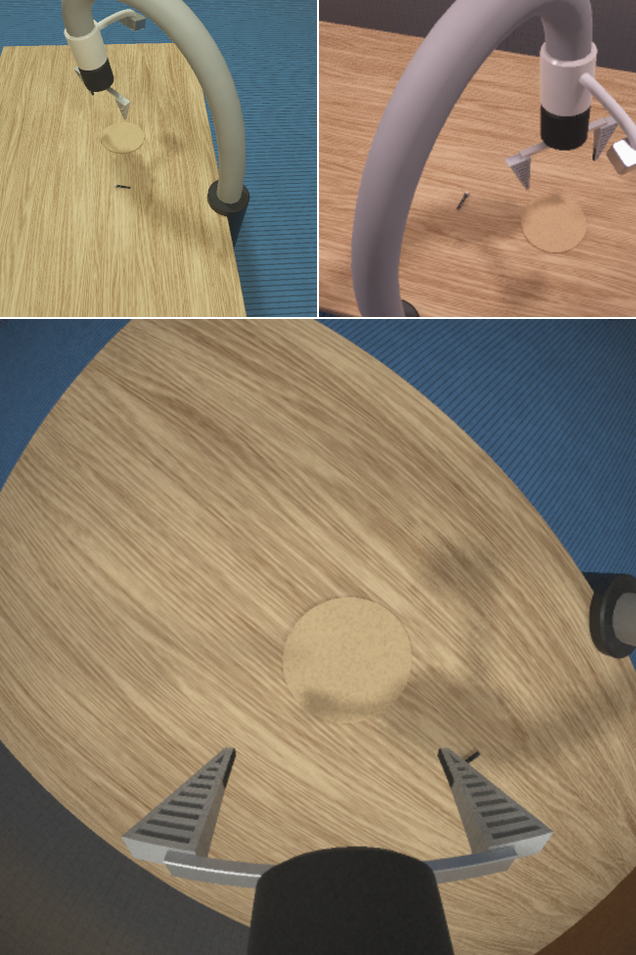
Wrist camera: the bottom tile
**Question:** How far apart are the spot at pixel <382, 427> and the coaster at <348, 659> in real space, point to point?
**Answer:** Looks like 19.3cm.

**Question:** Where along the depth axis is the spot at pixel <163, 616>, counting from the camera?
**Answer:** The camera is 26.3cm from the spot at pixel <163, 616>.

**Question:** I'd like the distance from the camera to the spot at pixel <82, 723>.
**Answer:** The spot at pixel <82, 723> sits about 27.9cm away.

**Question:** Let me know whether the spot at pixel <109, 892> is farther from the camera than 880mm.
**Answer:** no

